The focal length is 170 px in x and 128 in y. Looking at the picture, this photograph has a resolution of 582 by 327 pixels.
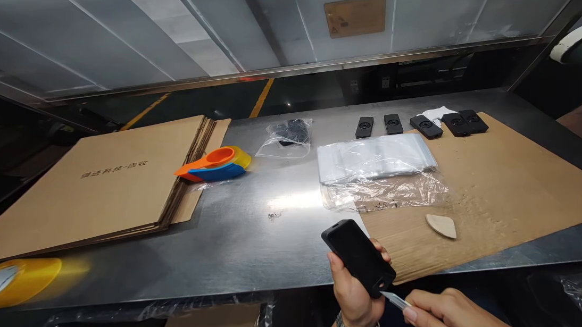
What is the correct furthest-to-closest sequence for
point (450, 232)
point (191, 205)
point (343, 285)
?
point (191, 205) > point (450, 232) > point (343, 285)

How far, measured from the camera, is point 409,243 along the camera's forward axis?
0.268m

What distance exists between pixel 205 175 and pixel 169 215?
148mm

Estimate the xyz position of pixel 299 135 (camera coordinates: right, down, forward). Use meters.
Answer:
(0.028, -0.112, 0.535)

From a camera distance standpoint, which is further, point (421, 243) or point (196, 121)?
point (196, 121)

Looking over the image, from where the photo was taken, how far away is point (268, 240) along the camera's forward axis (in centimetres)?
41.0

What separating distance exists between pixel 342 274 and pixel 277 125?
597 mm

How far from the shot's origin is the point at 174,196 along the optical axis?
0.594m

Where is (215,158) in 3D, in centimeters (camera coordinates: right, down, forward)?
(-20.0, -1.7, 60.6)

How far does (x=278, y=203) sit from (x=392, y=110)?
55.0 centimetres

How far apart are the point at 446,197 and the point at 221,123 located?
2.826ft

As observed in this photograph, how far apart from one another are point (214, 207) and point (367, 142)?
0.472m

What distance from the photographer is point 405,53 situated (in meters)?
0.423

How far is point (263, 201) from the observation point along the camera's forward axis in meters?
0.493

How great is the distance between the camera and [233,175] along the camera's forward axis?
587 mm

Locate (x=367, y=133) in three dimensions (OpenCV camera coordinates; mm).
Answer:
(229, -129, 489)

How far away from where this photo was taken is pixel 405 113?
0.503 m

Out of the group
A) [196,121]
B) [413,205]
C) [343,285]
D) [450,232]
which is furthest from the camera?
[196,121]

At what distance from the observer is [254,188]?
21.13 inches

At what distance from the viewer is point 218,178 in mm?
596

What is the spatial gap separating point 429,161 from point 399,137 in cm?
12.9

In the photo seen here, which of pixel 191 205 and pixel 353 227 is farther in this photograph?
pixel 191 205

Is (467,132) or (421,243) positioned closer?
(421,243)
